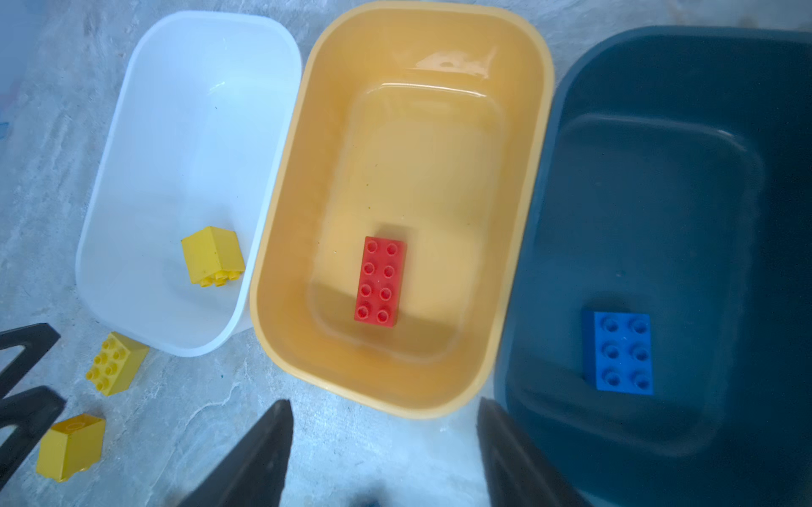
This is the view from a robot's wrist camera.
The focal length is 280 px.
Q1. Reading across the image the way English is read, which one comes earlier, the studded blue brick at (615, 333) or the long red lego at (376, 300)?
A1. The long red lego

Q2. To grab the studded blue brick at (615, 333), should the gripper move toward the right or left side of the image?
A2. Right

